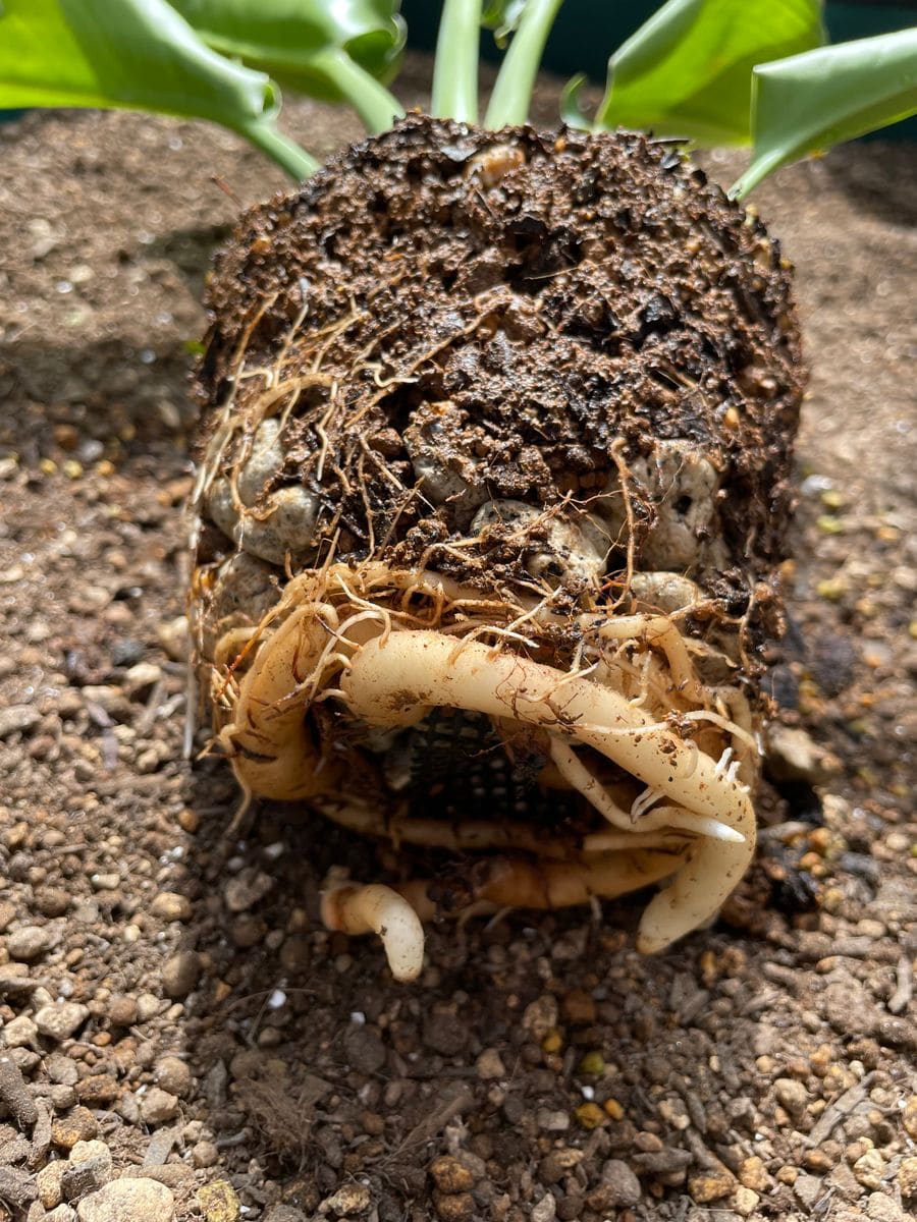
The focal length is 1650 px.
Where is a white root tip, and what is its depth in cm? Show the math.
Location: (379, 922)
Opposite edges: (332, 887), (422, 957)
Size in pixels = √((422 − 332)² + (957 − 887)²) = 114 px
Physical size ≈ 1.8 cm
Depth = focal length × physical size ÷ size in pixels = 1650 × 1.8 ÷ 114 = 26.1 cm
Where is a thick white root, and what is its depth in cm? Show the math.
Location: (576, 719)
Opposite edges: (378, 637), (748, 857)
Size in pixels = √((748 − 378)² + (857 − 637)²) = 430 px
Physical size ≈ 6.6 cm
Depth = focal length × physical size ÷ size in pixels = 1650 × 6.6 ÷ 430 = 25.3 cm
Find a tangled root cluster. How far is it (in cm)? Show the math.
Location: (499, 513)
Opposite edges: (481, 134), (511, 904)
Size in pixels = √((511 − 481)² + (904 − 134)²) = 771 px
Physical size ≈ 12.6 cm
Depth = focal length × physical size ÷ size in pixels = 1650 × 12.6 ÷ 771 = 27.0 cm
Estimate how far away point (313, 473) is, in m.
0.26
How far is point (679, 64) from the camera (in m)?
0.35
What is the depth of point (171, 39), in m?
0.33
